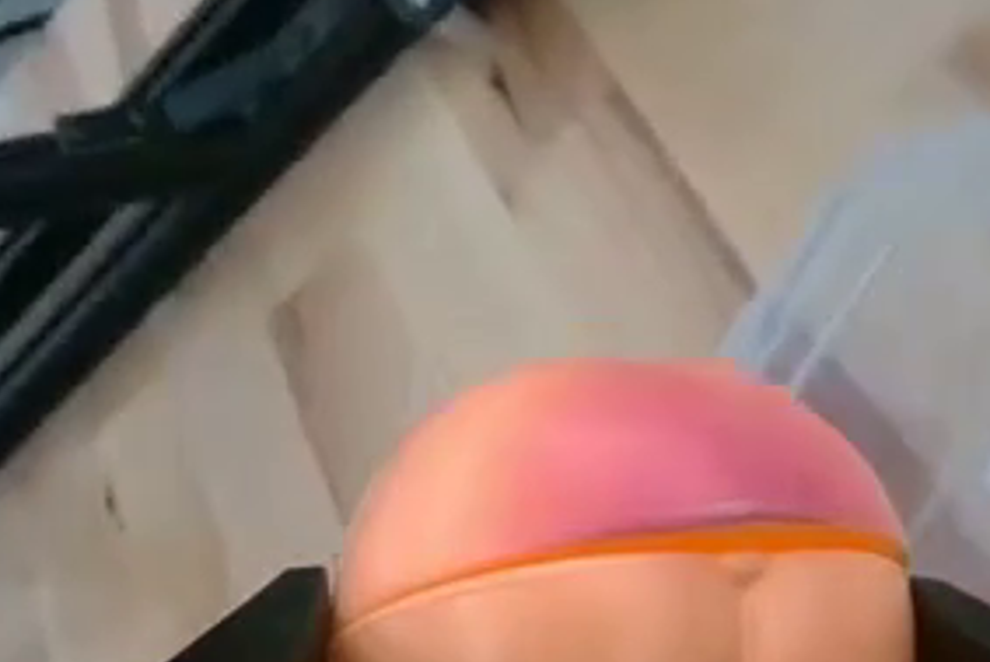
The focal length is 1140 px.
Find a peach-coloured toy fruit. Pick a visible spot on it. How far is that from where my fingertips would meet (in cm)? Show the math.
Where the fingertips would meet: at (610, 632), depth ≈ 10.9 cm
Peach-coloured toy fruit: at (624, 649), depth ≈ 8.4 cm
Ahead = object depth - fingertip depth = 8.4 - 10.9 = -2.5 cm
Right of the fingertips ≈ -0.1 cm
Down from the fingertips ≈ -0.3 cm
Total distance = √(ahead² + right² + down²) = √((-2.5)² + (-0.1)² + (-0.3)²) = 2.5 cm
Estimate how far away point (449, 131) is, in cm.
34.4
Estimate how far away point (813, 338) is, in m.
0.263
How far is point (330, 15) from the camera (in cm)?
35.4
